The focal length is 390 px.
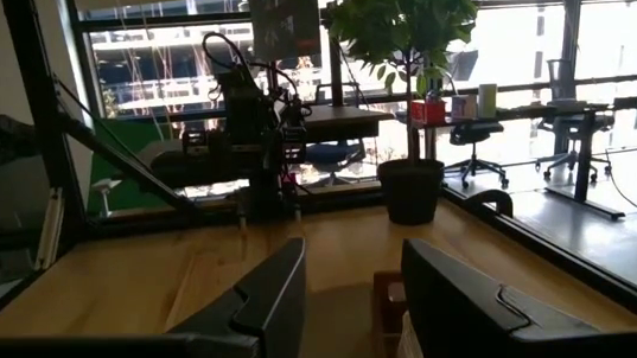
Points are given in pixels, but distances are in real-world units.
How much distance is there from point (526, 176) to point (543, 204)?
692 millimetres

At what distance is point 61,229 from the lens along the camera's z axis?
2.182 ft

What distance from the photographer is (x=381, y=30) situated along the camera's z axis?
23.10 inches

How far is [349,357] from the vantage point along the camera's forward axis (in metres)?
0.353

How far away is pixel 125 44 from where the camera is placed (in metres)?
2.847

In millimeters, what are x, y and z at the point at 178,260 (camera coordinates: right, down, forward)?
(-217, 126, 595)

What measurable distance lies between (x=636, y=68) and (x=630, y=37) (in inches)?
11.27

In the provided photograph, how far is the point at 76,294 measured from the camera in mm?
509

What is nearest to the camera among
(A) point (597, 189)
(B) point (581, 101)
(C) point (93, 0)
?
(B) point (581, 101)

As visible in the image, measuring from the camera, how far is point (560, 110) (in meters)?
2.253

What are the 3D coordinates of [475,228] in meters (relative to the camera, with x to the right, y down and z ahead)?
(0.259, 0.082, 0.631)

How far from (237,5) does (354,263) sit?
111.84 inches

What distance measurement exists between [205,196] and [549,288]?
619mm

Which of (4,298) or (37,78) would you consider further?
(37,78)

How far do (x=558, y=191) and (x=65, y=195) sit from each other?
11.137 ft

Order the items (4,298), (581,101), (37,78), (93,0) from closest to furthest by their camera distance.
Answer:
(4,298), (37,78), (581,101), (93,0)

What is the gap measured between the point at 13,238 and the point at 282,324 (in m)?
0.844

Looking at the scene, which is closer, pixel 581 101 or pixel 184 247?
pixel 184 247

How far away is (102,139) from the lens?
2.214ft

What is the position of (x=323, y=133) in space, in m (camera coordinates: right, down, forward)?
(0.013, -0.119, 1.011)

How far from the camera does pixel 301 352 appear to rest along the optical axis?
0.365 meters

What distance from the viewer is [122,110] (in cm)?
294.6

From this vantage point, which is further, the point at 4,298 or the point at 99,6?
the point at 99,6
